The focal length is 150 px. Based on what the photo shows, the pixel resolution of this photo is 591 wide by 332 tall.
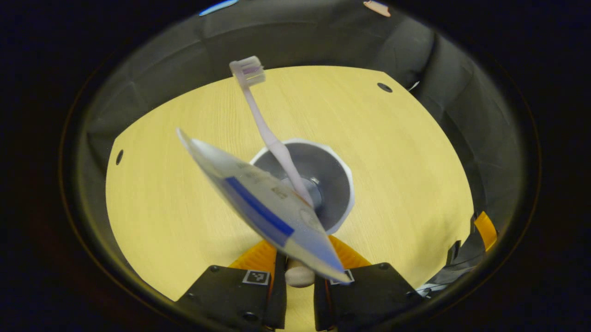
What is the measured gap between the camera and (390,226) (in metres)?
0.202

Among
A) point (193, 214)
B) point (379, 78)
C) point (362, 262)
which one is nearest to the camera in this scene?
point (362, 262)

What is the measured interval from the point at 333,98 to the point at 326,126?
0.105m

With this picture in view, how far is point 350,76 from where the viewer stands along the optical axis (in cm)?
35.8

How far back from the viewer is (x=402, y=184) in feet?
0.766

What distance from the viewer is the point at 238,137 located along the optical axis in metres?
0.252

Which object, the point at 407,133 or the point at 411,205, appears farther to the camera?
the point at 407,133

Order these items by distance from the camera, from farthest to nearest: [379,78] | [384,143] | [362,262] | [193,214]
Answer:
1. [379,78]
2. [384,143]
3. [193,214]
4. [362,262]

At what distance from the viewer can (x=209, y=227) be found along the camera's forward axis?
0.624ft

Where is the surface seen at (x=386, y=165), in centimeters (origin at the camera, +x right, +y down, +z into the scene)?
(17.3, -0.6, 24.4)

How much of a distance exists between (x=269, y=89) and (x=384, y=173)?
332mm

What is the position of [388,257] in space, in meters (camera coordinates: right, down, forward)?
(0.166, 0.181, 0.179)

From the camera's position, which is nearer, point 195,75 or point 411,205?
point 411,205

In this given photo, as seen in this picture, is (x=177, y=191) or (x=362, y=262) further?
(x=177, y=191)

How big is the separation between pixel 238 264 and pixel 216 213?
155 mm

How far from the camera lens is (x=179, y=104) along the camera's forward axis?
28.8cm

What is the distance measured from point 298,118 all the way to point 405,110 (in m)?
0.340

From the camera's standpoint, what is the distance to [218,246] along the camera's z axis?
17.9 cm

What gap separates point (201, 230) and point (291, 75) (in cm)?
45.8

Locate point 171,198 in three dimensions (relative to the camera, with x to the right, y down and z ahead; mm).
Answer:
(-232, 64, 199)

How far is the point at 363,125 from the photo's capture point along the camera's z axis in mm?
276

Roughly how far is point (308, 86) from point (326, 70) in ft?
0.471

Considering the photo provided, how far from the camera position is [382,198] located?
219mm
